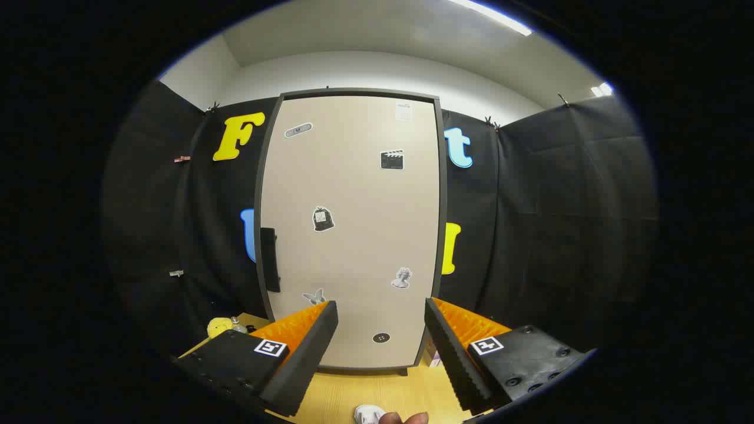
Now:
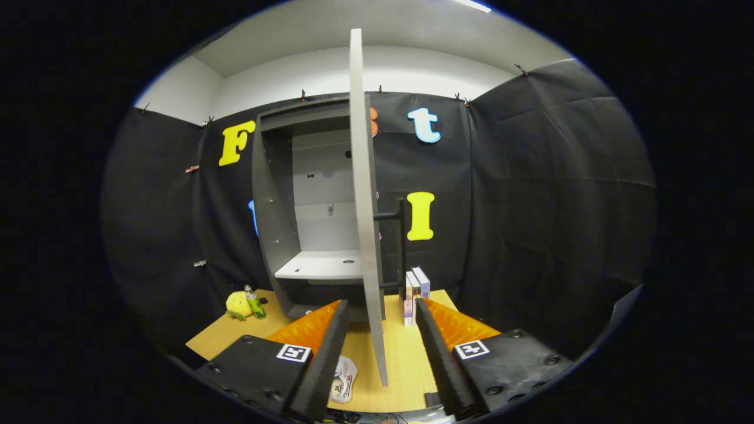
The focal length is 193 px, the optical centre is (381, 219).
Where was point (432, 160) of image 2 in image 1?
[462, 187]
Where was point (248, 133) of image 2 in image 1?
[255, 126]
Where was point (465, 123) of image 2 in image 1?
[494, 151]
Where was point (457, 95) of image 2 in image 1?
[488, 119]
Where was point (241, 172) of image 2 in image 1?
[236, 171]
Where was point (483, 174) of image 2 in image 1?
[510, 206]
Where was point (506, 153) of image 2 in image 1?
[539, 186]
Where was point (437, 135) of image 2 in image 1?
[469, 160]
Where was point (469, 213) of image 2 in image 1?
[489, 247]
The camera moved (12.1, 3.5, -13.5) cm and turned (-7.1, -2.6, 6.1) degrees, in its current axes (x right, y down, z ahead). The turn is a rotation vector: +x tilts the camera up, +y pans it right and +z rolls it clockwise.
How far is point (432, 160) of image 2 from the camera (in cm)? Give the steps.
Same point in image 1: (462, 187)
Lens distortion: too large to triangulate
Depth by eye ~ 94.0 cm
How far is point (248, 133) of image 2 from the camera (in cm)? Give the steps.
Same point in image 1: (255, 126)
Lens distortion: too large to triangulate
Depth by eye ~ 78.6 cm
